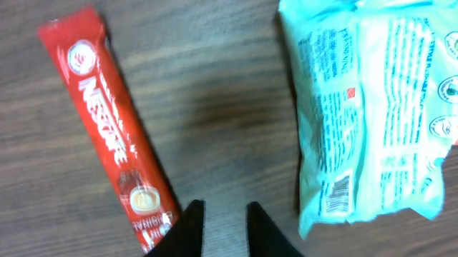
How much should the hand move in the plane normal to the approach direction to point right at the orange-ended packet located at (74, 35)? 78 millimeters to the left, then 65 millimeters up
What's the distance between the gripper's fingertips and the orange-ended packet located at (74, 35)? 115 millimeters
